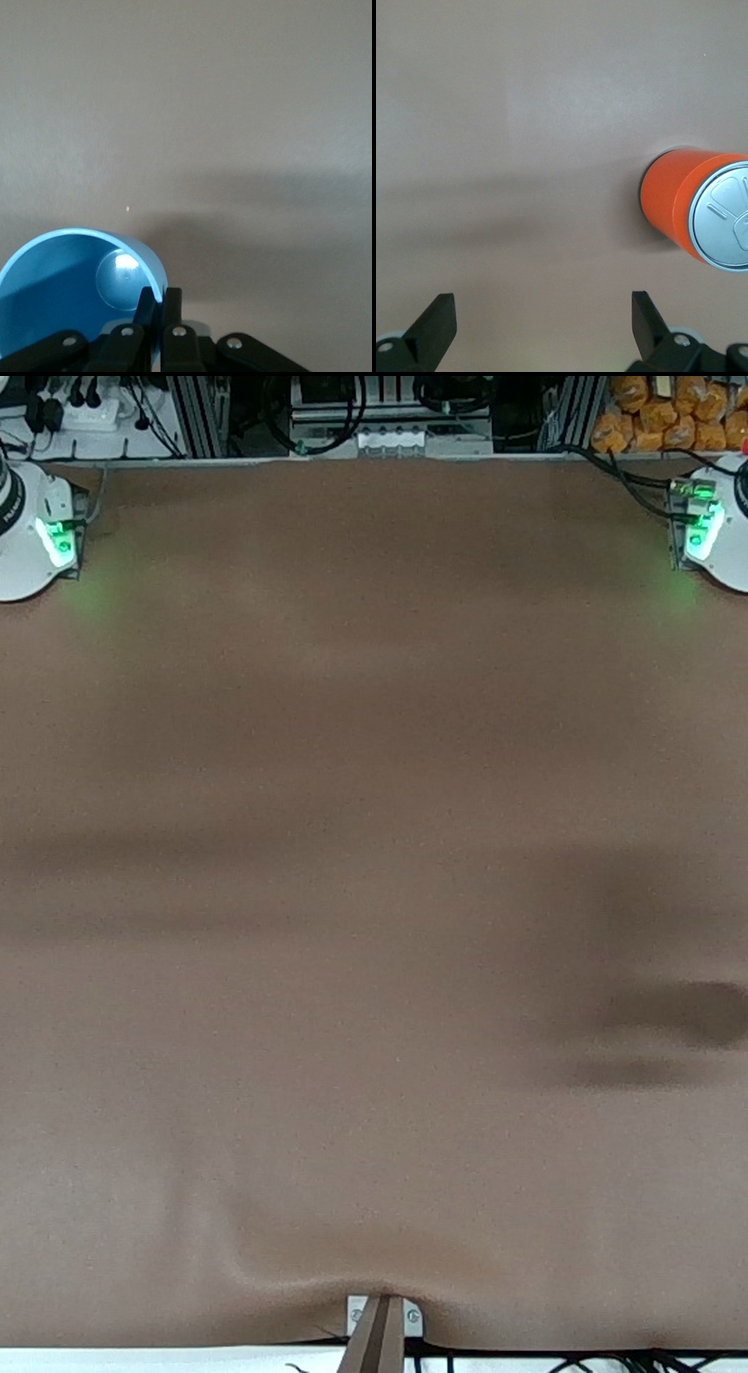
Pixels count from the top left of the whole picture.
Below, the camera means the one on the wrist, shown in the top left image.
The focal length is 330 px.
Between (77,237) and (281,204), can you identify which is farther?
(281,204)

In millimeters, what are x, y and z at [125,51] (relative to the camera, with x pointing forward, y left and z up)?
(283, 52, 115)

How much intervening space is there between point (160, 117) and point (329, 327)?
0.243 metres

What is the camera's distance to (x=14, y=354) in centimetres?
10.1

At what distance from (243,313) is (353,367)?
4.64 inches

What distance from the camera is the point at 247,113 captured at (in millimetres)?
291

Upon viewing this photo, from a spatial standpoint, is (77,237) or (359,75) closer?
(77,237)

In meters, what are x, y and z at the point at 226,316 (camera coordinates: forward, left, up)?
(0.295, -0.037, -0.118)

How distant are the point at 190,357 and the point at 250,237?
0.205 metres

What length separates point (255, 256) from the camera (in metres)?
0.295

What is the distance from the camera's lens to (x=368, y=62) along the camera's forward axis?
296 millimetres

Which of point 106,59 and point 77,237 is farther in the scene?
point 106,59

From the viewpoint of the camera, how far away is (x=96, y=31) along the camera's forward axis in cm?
28.1

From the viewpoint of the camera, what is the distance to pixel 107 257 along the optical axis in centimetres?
23.0

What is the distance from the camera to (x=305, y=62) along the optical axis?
29.3cm

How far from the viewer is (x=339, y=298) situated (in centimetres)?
30.0

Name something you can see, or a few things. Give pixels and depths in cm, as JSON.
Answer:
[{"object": "light-blue cup", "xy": [73, 289], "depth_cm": 19.7}]

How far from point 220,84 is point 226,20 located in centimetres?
5.5
